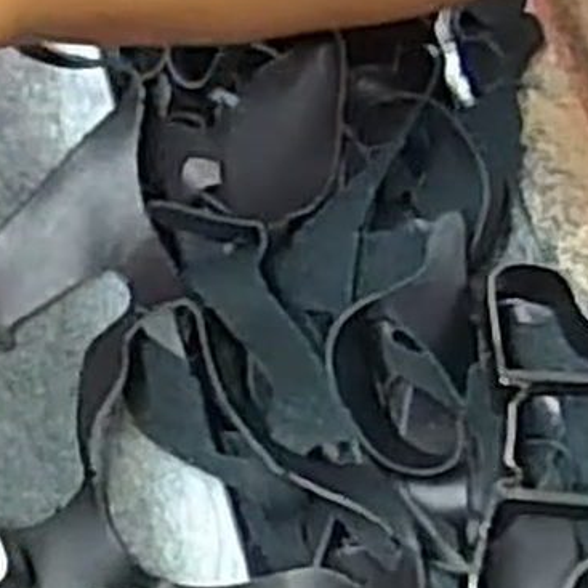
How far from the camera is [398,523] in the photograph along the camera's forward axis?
421 mm

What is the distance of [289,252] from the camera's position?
19.12 inches

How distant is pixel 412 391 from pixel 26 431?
5.64 inches

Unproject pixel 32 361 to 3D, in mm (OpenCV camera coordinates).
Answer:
(-97, 26, 487)

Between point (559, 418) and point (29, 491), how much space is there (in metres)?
0.195

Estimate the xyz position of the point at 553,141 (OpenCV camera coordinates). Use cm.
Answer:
(10.6, -6.2, 52.2)

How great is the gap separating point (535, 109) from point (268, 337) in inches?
6.23

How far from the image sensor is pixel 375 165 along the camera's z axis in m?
0.496

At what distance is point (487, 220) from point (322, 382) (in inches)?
3.95

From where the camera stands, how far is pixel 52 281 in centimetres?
49.4

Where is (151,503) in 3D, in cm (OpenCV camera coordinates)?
(-5.2, 7.6, 46.1)

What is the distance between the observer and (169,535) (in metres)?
0.454

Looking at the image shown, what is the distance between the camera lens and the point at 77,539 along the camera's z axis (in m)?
0.456

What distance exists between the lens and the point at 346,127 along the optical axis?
19.87 inches

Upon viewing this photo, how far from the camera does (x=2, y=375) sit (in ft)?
1.595

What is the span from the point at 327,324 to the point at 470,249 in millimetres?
64

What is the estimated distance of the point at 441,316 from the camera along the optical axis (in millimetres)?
475

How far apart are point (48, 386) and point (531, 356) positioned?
0.181m
